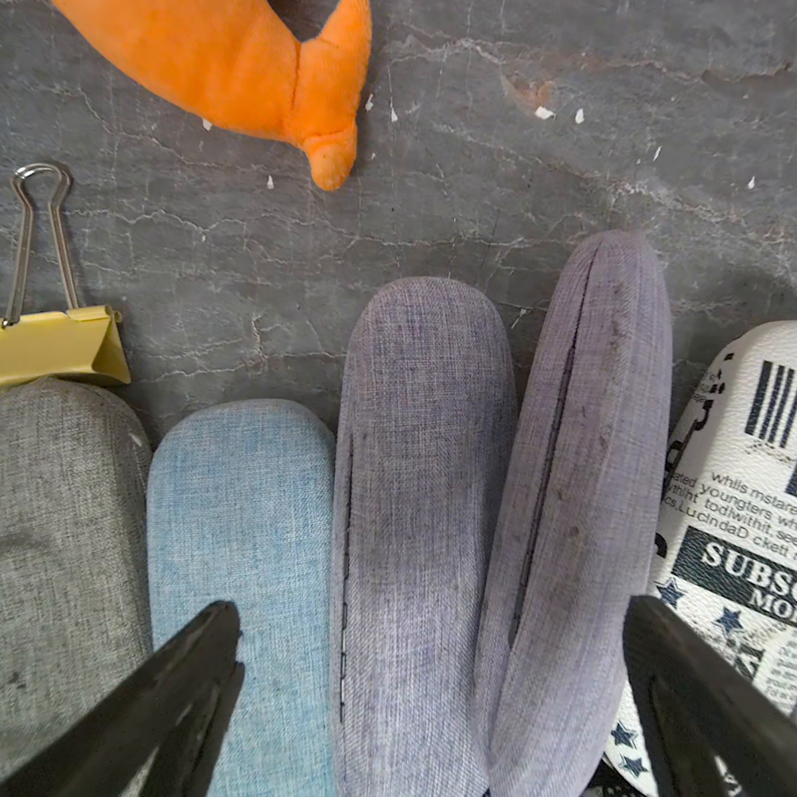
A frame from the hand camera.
Would nudging the yellow binder clip a little to the right in the camera's view make the gap between the yellow binder clip and the gripper smaller or larger?
Answer: smaller
To tow the blue case at (240, 518) further from the centre of the photo, which side of it should the rope be tied to, left or right?
Answer: left
